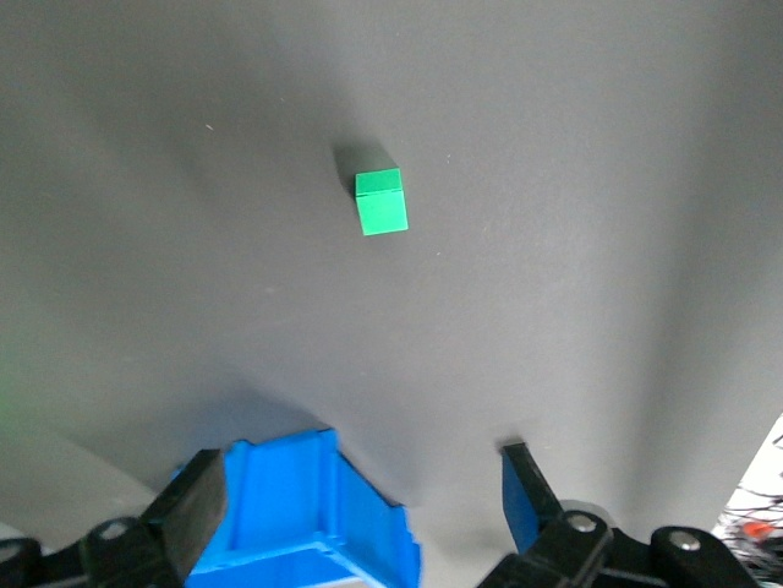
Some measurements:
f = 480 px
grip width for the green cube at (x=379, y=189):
0.034 metres
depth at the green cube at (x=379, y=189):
0.349 metres
